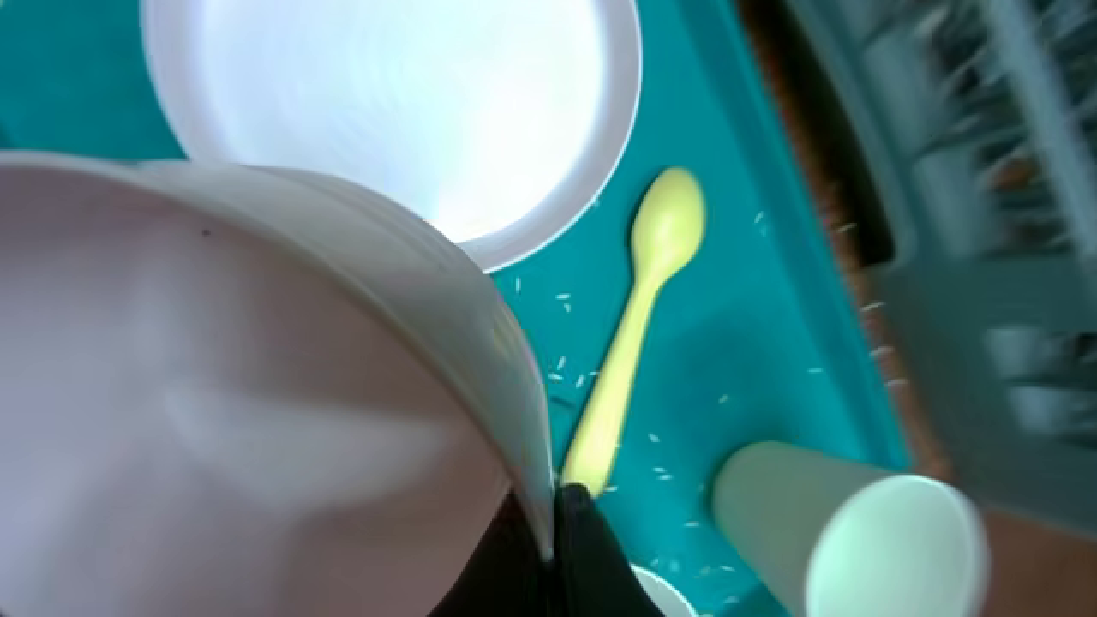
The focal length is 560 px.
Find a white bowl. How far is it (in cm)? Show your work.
Location: (448, 101)
Opposite edges: (177, 135), (628, 135)
Apparent size = 628 − 177 = 451 px
Actual size ≈ 17.2 cm
Depth = focal length × actual size / apparent size = 560 × 17.2 / 451 = 21.4 cm
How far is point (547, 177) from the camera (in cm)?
24.2
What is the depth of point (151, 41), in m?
0.190
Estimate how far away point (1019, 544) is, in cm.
32.7
